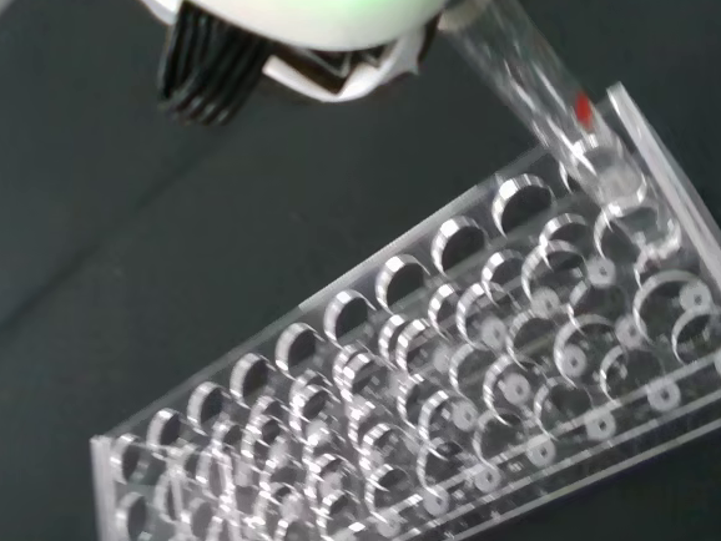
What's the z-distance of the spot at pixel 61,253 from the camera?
20.9 in, roughly.
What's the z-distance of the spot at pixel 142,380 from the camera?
17.2 in, roughly.
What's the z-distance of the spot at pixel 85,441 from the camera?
17.7 in, roughly.
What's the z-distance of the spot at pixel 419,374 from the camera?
12.7 in, roughly.
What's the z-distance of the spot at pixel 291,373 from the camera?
14.5 in, roughly.
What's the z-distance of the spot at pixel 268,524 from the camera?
13.7 in, roughly.
